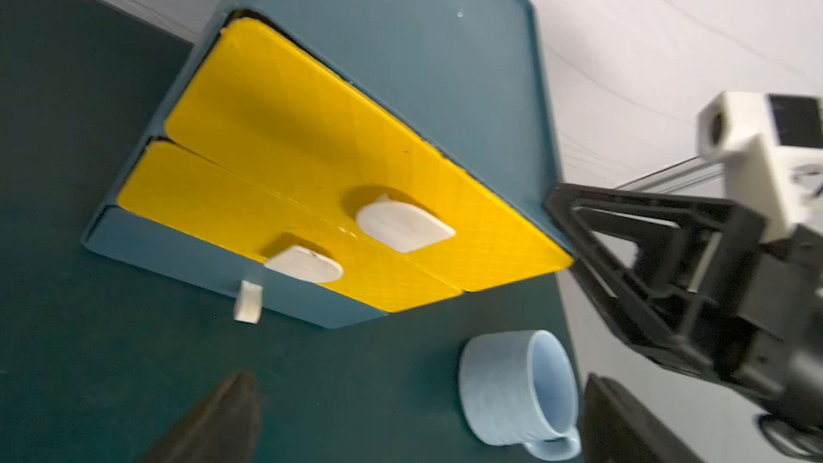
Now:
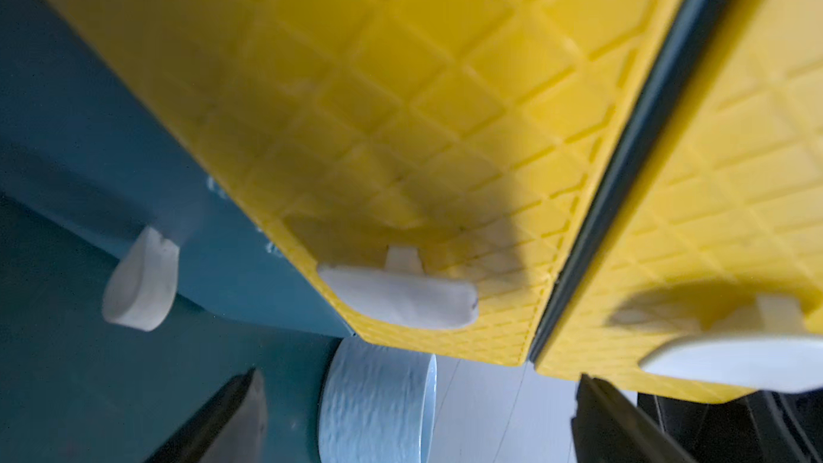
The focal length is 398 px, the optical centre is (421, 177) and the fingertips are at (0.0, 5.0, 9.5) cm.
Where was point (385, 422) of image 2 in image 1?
[505, 392]
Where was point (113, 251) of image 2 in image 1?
[235, 296]
